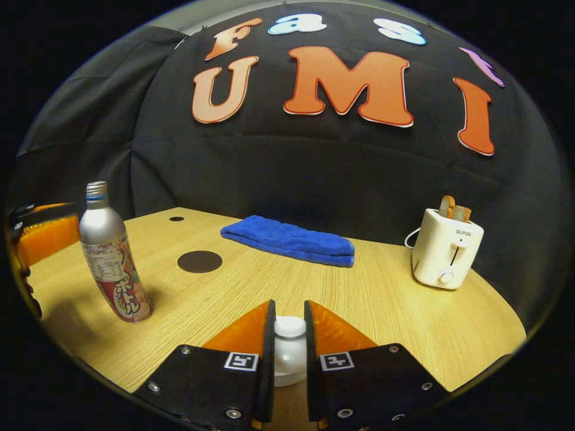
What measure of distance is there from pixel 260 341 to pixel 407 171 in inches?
23.07

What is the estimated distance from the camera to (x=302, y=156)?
0.569 metres

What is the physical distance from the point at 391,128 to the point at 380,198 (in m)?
0.248

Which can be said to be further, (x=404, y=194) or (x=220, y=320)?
(x=404, y=194)

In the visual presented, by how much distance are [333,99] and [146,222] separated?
798 millimetres

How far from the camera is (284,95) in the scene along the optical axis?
1.658 feet

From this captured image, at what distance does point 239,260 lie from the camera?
0.427 m

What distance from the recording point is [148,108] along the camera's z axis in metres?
0.663

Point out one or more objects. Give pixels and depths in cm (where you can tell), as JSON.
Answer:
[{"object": "white toaster", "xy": [445, 254], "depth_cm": 28.9}, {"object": "white teacup lid", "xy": [290, 354], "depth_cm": 8.5}, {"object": "dark round coaster", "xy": [200, 261], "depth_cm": 39.0}, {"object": "bottle", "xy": [112, 257]}, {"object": "folded blue towel", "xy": [288, 240], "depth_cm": 51.6}]

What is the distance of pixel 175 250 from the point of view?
424mm

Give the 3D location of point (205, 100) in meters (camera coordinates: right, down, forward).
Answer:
(-0.328, -0.532, 0.590)

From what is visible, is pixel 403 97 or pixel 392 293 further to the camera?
pixel 403 97

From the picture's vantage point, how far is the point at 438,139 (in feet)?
1.284

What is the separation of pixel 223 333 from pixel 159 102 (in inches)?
43.30

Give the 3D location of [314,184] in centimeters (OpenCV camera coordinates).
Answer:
(8.6, -11.2, 59.2)

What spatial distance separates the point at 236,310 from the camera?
256 mm

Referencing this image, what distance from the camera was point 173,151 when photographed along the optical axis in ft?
2.352

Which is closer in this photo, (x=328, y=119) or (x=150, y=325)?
(x=150, y=325)
